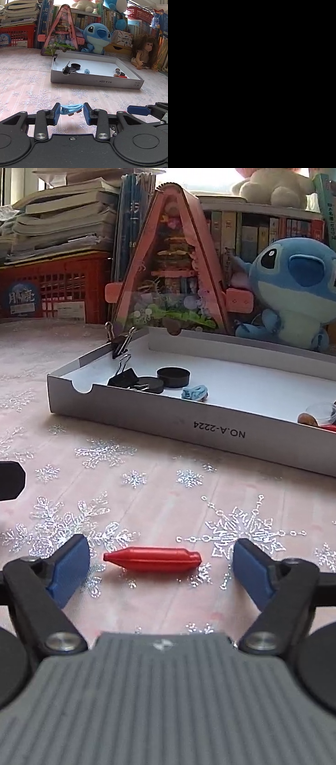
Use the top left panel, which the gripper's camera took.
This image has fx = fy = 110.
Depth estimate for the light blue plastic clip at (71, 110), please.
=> Approximately 146 millimetres
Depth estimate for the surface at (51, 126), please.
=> Approximately 157 millimetres
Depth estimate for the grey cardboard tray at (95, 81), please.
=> Approximately 282 millimetres
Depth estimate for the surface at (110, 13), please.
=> Approximately 562 millimetres
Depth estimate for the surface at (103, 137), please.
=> Approximately 61 millimetres
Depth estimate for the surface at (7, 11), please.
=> Approximately 340 millimetres
